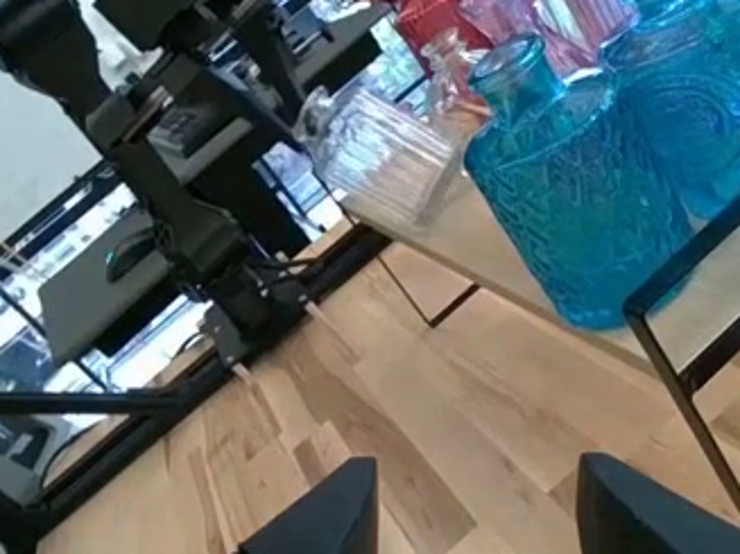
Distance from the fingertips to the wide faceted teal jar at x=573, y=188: 0.173 m.
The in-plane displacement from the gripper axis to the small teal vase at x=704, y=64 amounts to 0.088 m right and 0.063 m up.
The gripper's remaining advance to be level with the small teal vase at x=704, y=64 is 0.171 m.
